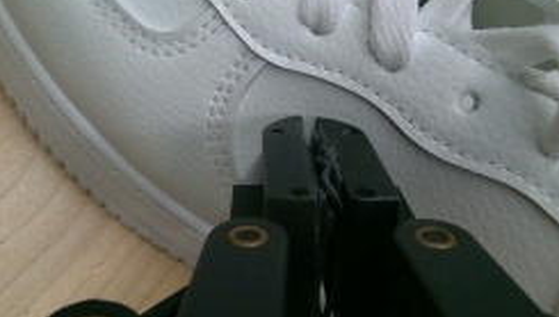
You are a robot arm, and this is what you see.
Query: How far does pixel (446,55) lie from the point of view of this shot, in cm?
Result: Around 9.4 cm.
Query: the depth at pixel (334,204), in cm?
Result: Close to 7.8 cm.
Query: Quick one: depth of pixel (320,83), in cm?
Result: 9.7 cm from the camera.
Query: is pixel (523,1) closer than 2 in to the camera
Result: no
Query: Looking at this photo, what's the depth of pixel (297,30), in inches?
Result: Somewhere near 3.9 in.
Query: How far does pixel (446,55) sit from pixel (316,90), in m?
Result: Approximately 0.025 m.
